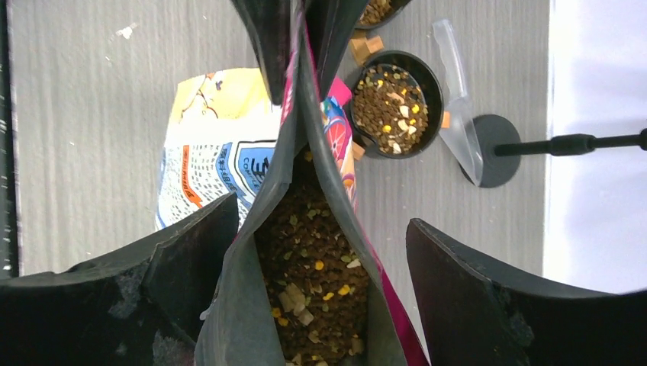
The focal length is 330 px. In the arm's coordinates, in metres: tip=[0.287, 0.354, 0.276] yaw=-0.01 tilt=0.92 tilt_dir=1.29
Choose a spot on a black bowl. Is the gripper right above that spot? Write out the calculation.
Black bowl: at (400, 59)
Going straight down, the gripper lands at: (273, 204)
Offset right in the image ≈ 0.173 m
Offset up in the image ≈ 0.169 m
Image right, in the arm's axes = (cos(yaw), sin(yaw)) = (cos(-0.01), sin(-0.01)) = (1.000, -0.010)
Image up, in the arm's axes = (-sin(yaw), cos(yaw)) = (0.010, 1.000)
Move = offset right × image right + offset up × image up = 0.173 × (1.000, -0.010) + 0.169 × (0.010, 1.000) = (0.175, 0.167) m
New position = tip + move = (0.287, 0.354) + (0.175, 0.167) = (0.462, 0.521) m
Distance to move = √(0.175² + 0.167²) = 0.242 m
Lined up (within 0.02 m)? 0.242 ≥ 0.02, so no
